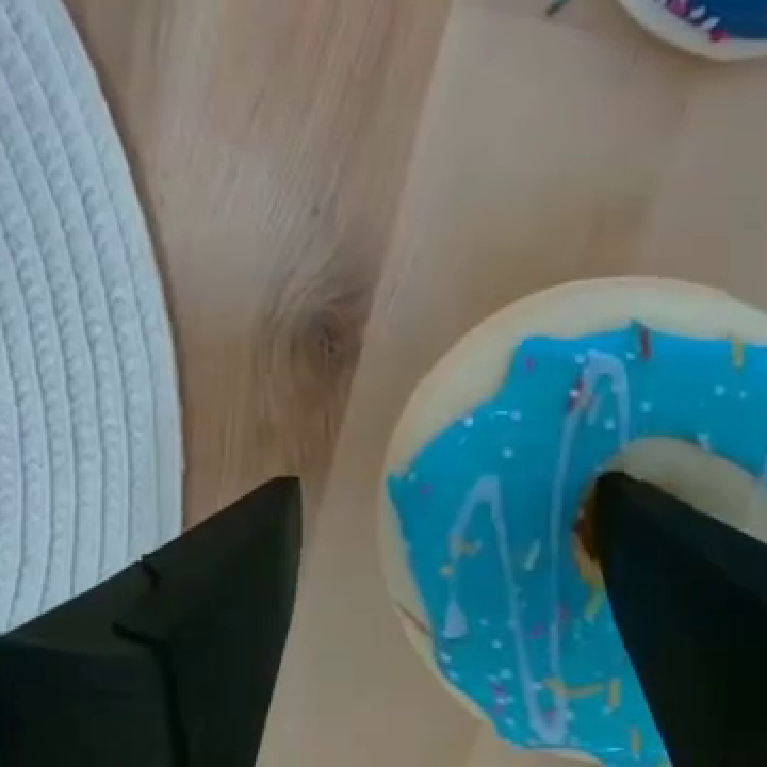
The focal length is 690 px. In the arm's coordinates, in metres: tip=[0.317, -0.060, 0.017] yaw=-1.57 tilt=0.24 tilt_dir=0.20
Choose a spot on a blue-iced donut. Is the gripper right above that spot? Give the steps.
Blue-iced donut: at (535, 512)
Spot straight below the gripper: (454, 512)
Offset right in the image ≈ 0.012 m
Offset up in the image ≈ 0.002 m
Image right, in the arm's axes = (cos(yaw), sin(yaw)) = (cos(-1.57), sin(-1.57)) = (0.001, -1.000)
Image up, in the arm's axes = (-sin(yaw), cos(yaw)) = (1.000, 0.001)
Move = offset right * image right + offset up * image up = 0.012 * (0.001, -1.000) + 0.002 * (1.000, 0.001) = (0.002, -0.012) m
Goal = tip + move = (0.317, -0.060) + (0.002, -0.012) = (0.319, -0.072) m
Distance to move = sqrt(0.002^2 + (-0.012)^2) = 0.012 m
Lined up (within 0.02 m)? 0.012 < 0.02, so yes
